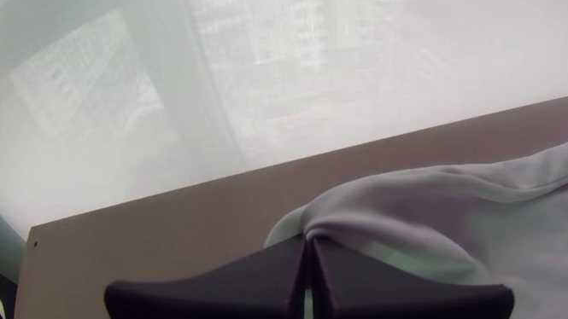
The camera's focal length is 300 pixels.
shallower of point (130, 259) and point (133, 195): point (130, 259)
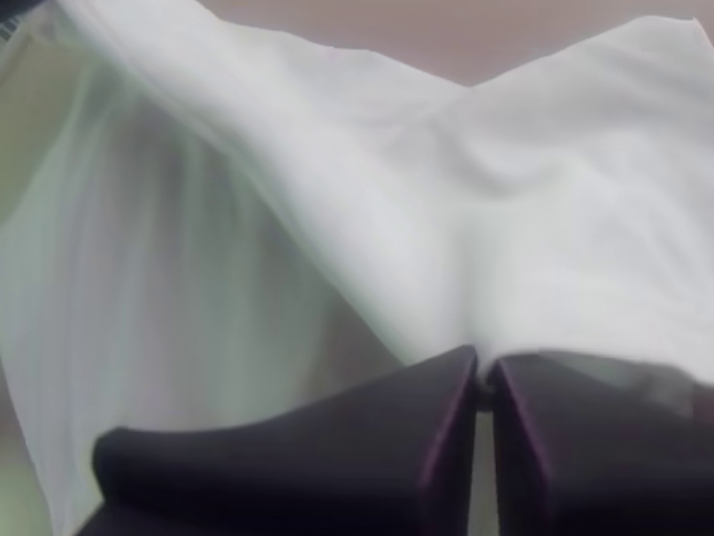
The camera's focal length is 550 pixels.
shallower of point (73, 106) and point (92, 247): point (92, 247)
